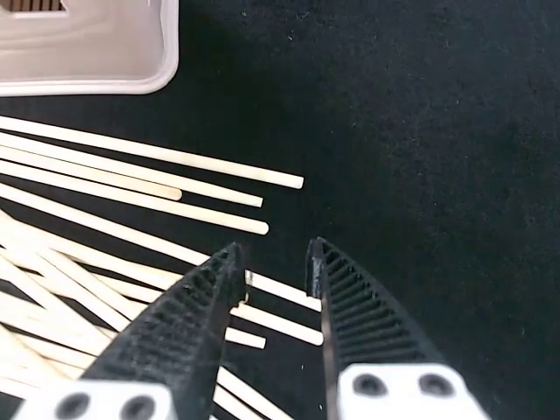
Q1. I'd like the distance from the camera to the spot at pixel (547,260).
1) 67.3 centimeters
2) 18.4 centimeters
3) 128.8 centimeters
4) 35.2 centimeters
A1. 2) 18.4 centimeters

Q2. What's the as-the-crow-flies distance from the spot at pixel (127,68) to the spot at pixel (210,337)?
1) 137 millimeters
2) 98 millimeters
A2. 1) 137 millimeters

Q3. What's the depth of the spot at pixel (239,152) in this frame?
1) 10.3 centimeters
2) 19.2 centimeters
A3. 2) 19.2 centimeters

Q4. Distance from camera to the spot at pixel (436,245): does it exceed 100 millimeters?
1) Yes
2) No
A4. 1) Yes

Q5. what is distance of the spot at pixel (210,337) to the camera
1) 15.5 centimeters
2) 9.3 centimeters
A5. 2) 9.3 centimeters

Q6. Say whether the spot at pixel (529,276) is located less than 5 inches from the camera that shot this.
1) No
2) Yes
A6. 1) No

